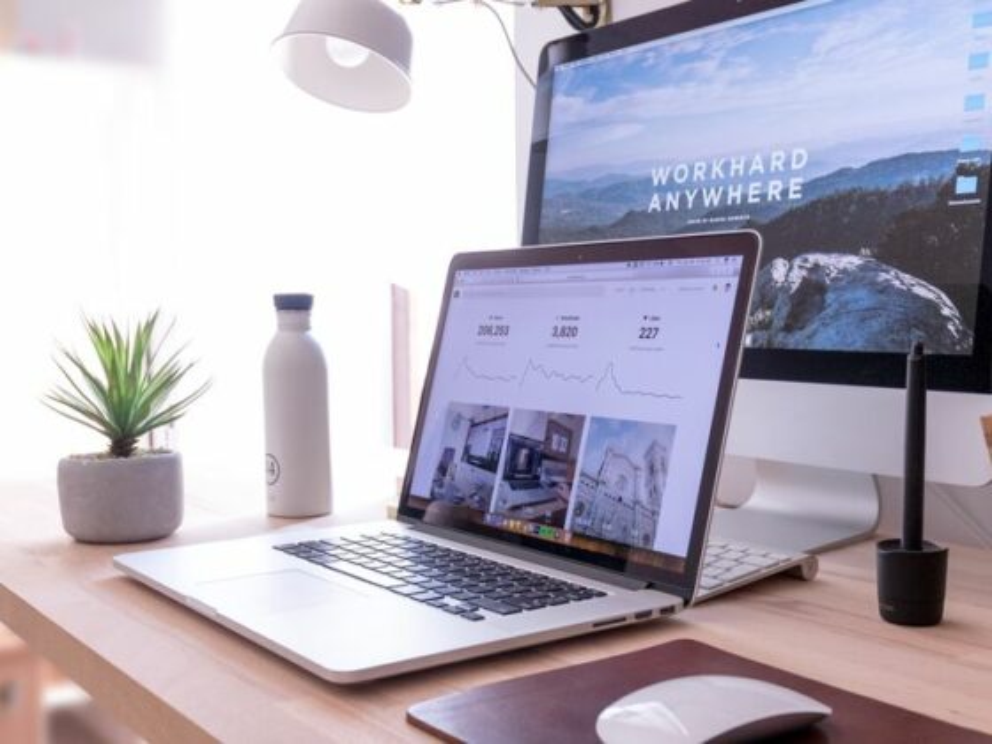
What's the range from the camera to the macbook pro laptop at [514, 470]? 119.0 centimeters
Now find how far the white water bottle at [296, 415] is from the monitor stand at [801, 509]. 41.2 centimeters
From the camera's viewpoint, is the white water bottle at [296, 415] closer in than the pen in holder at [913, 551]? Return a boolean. false
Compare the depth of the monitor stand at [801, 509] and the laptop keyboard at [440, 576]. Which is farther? the monitor stand
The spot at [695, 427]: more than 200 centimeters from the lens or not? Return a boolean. false
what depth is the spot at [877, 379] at 119.1 centimeters
